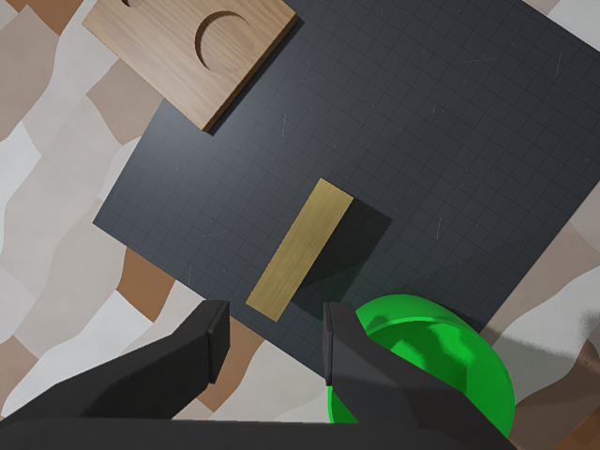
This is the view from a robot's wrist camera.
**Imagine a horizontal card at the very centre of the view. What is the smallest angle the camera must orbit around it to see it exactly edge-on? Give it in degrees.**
82 degrees.

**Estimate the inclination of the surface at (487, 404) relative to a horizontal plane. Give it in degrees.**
87 degrees.

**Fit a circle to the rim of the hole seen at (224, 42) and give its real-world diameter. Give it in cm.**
4.8 centimetres.

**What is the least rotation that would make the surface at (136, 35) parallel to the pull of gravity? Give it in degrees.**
90 degrees.

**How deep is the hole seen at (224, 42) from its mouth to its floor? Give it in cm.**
0.6 centimetres.

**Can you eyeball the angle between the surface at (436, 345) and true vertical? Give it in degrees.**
90 degrees.

